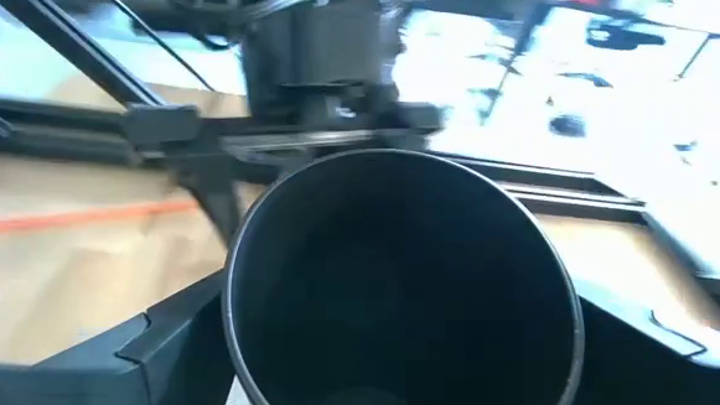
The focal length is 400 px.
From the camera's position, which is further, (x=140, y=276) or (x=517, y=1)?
(x=517, y=1)

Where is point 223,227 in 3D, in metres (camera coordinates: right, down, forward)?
(-0.071, 0.013, 0.208)

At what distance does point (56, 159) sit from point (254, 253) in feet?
1.339

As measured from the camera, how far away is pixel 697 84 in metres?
2.493

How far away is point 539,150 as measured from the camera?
1.824 ft

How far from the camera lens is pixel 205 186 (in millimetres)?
199

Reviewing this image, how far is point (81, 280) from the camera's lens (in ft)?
0.971

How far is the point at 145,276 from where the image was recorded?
12.16 inches

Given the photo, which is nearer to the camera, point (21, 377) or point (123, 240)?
point (21, 377)

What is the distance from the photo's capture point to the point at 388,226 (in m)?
0.116

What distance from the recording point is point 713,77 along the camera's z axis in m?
2.439

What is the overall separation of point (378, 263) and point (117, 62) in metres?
0.333

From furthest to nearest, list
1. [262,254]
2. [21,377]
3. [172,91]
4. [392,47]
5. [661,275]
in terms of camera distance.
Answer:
[172,91] > [661,275] > [392,47] > [262,254] > [21,377]

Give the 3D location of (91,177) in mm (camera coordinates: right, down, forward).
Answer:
(-257, -24, 378)

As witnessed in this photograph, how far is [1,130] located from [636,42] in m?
3.002

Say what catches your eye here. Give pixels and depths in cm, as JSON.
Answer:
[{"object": "bowl", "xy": [402, 291], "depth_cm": 12.9}]

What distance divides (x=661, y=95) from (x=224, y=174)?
10.433 feet

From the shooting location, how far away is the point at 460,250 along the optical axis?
11.2 cm
